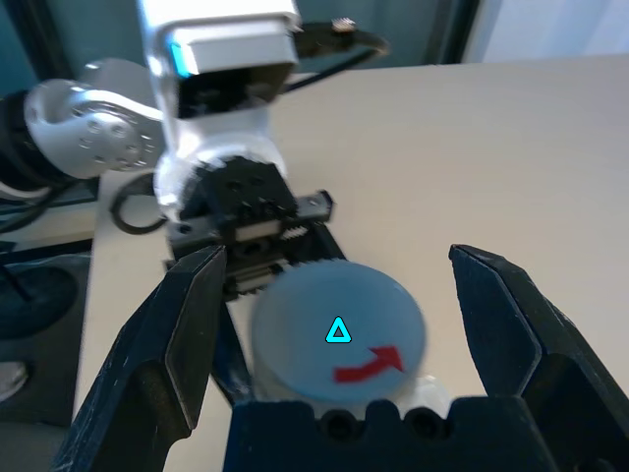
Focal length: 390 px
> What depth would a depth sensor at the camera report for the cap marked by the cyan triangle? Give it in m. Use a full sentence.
The cap marked by the cyan triangle sits 0.111 m from the camera.
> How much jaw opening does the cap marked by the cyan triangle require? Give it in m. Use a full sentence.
The breadth of the cap marked by the cyan triangle is about 0.050 m.
